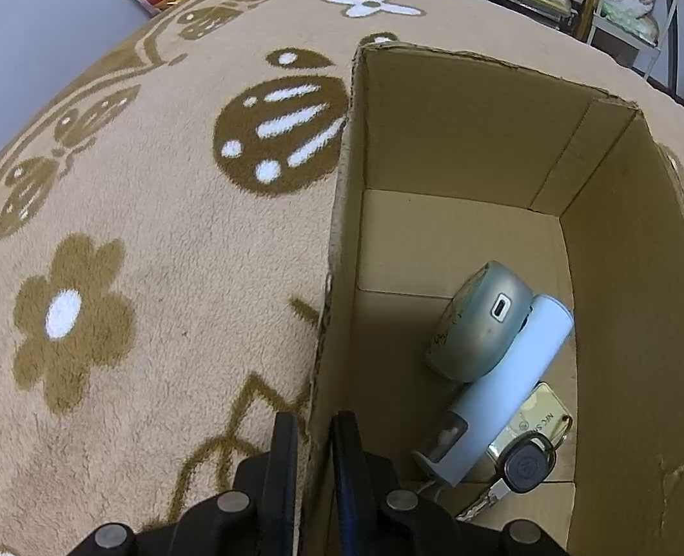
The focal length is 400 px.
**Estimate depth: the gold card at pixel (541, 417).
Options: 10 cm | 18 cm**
18 cm

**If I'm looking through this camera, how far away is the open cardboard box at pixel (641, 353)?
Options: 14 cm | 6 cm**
14 cm

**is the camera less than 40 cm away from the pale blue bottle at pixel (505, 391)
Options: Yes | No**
Yes

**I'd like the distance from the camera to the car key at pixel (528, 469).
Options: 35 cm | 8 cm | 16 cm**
16 cm

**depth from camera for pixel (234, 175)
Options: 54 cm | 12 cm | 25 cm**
25 cm

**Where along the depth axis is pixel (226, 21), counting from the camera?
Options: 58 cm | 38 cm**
38 cm

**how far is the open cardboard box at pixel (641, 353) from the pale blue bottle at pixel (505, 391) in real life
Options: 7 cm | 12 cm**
7 cm

